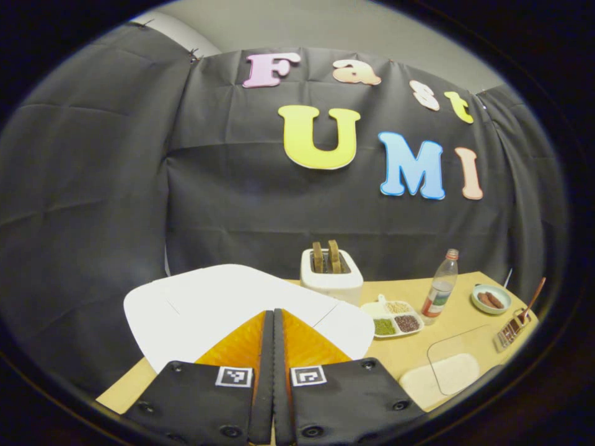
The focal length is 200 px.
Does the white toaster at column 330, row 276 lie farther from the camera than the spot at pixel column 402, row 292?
no

